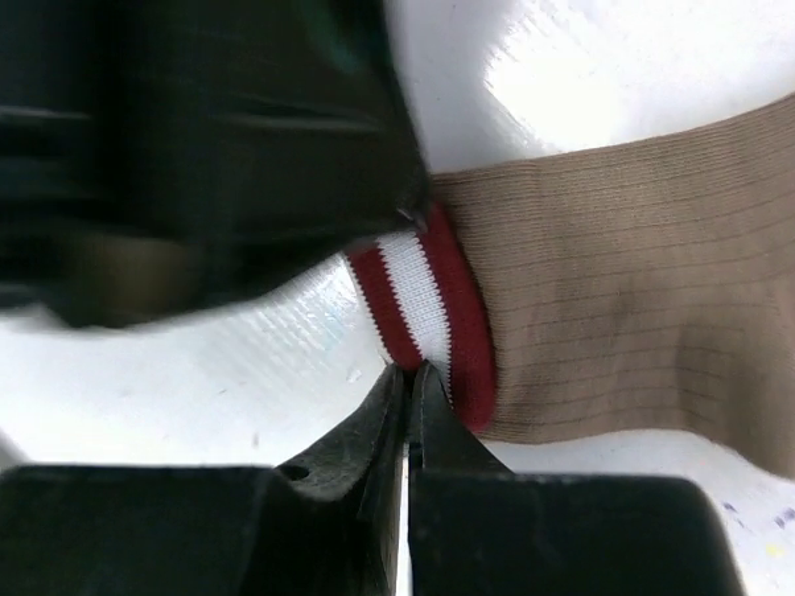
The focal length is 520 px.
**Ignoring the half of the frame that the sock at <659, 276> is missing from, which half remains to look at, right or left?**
right

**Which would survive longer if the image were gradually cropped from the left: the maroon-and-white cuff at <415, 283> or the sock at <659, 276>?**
the sock

